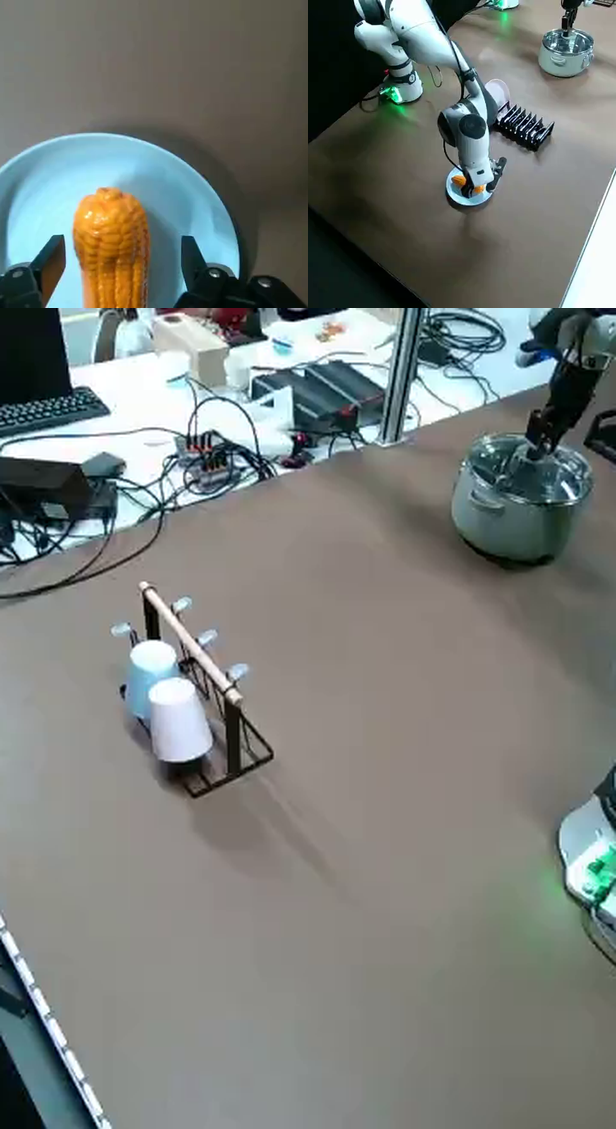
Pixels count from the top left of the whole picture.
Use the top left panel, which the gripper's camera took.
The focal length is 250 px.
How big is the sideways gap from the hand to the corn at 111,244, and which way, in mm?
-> Left by 6 mm
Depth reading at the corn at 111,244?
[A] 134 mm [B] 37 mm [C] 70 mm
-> A
